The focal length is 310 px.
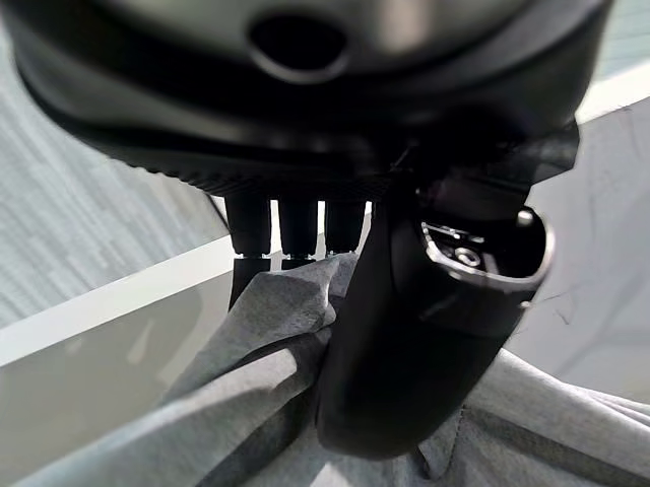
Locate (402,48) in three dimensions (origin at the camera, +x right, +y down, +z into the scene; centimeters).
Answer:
(0.9, -3.0, 4.5)

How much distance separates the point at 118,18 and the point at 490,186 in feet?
0.217

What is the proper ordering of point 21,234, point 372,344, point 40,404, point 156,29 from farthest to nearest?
point 21,234, point 40,404, point 372,344, point 156,29

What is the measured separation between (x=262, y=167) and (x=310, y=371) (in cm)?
5.4

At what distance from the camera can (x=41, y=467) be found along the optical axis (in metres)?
0.322

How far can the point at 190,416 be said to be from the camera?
6.6cm

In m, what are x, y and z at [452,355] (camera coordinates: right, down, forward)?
(0.023, 0.020, 0.063)

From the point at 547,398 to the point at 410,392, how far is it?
0.109 feet

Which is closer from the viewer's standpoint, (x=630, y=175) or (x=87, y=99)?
(x=87, y=99)

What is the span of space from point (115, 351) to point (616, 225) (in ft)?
1.784

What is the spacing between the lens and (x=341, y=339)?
0.251ft

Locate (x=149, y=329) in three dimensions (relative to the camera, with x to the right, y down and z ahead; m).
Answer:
(-0.175, 0.068, 0.285)

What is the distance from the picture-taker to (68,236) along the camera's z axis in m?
0.882

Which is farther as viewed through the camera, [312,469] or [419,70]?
[312,469]

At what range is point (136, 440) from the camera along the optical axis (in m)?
0.062

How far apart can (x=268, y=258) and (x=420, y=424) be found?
9.5 centimetres

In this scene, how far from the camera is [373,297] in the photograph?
6.5 cm

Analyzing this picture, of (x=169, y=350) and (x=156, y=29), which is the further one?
(x=169, y=350)

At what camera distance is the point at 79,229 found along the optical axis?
0.924m

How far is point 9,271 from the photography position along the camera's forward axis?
70.8 centimetres

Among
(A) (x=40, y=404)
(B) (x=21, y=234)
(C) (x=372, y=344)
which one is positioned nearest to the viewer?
(C) (x=372, y=344)

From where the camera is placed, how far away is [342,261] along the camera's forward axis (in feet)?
0.355
